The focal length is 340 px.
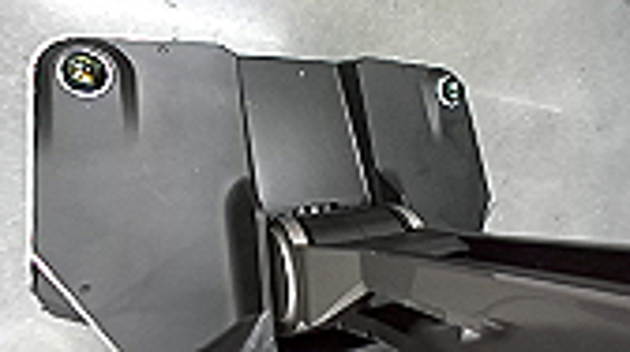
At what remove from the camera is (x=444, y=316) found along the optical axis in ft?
0.708

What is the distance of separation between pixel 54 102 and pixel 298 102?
0.307 metres

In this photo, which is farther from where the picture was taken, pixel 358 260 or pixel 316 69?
pixel 316 69

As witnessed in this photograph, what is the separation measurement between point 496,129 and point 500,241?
93.0 cm

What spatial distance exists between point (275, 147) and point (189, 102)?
131 millimetres

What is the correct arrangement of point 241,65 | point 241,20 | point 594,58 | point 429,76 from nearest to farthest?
1. point 241,65
2. point 429,76
3. point 241,20
4. point 594,58

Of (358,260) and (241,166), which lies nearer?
(358,260)

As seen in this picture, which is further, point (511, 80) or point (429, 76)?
point (511, 80)

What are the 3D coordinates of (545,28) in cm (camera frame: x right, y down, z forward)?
(83.0, -53.3, 122.3)

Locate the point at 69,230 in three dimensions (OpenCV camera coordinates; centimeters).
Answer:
(-25.6, 5.7, 35.4)

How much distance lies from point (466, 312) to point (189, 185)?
0.321m

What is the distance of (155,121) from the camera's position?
15.97 inches

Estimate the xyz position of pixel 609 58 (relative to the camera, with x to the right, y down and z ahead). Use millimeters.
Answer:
(1193, -478, 1377)

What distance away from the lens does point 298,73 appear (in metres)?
0.553

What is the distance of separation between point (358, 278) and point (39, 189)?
0.334 meters

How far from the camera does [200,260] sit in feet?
1.268

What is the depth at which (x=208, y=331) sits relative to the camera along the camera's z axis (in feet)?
1.222

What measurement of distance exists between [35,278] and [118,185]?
0.120 meters

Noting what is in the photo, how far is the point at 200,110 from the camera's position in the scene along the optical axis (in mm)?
429

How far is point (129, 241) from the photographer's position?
0.372m

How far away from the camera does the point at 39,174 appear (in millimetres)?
351

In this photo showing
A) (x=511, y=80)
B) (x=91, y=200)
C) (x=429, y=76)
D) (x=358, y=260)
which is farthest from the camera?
(x=511, y=80)

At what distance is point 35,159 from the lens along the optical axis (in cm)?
35.2
